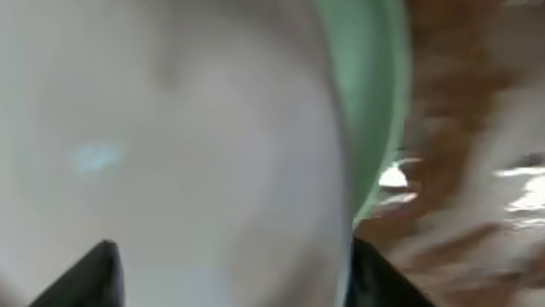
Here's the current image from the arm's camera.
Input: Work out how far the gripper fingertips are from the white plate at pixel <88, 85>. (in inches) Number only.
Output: 4
